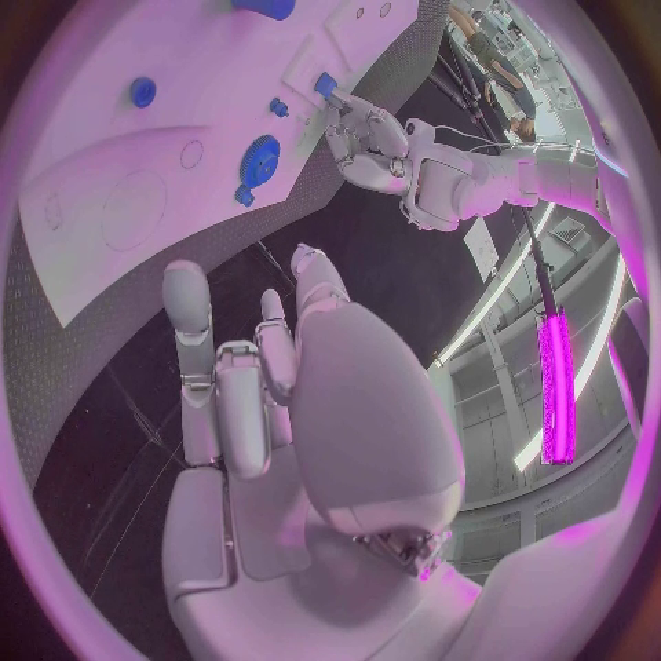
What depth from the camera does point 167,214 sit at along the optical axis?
0.417 feet

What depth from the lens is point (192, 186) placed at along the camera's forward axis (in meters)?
0.13

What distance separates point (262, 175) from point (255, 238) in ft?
0.60

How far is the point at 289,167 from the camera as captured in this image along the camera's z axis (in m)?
0.27

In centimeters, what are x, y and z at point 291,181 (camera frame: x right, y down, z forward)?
(-6.4, -23.2, 31.7)

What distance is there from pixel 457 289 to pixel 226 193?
1307 millimetres

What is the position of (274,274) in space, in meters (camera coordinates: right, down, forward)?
(-0.266, -0.236, 0.963)

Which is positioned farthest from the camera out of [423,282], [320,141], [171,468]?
[423,282]

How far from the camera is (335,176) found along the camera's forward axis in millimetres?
523

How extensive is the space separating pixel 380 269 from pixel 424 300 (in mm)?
331

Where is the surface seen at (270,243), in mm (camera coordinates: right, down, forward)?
(-312, -403, 1012)

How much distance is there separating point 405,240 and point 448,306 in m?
0.46

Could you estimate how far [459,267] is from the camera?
992 mm

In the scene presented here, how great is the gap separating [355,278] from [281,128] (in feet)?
3.09

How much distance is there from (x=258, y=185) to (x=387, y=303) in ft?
3.34

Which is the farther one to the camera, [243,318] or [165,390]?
[243,318]

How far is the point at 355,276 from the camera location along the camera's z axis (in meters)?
1.08

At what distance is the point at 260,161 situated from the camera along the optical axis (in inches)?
6.99

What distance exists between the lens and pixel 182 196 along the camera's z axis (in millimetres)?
131

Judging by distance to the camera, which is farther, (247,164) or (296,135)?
(296,135)

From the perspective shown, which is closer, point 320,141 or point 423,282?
point 320,141

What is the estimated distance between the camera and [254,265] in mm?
895

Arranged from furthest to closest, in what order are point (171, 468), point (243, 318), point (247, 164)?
point (243, 318)
point (171, 468)
point (247, 164)
